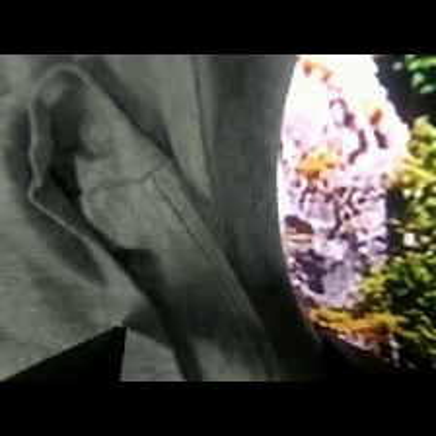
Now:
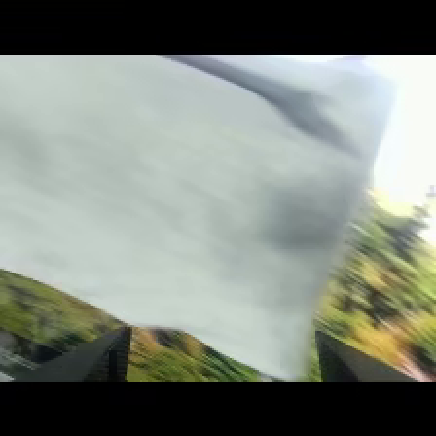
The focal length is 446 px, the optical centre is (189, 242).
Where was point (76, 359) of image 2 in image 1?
on the gripper
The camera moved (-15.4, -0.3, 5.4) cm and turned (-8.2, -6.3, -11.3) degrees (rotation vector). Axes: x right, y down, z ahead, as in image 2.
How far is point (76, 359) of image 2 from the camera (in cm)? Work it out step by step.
Match in image 1: it moves with the camera, so can't triangulate
Estimated depth ≈ 12.8 cm
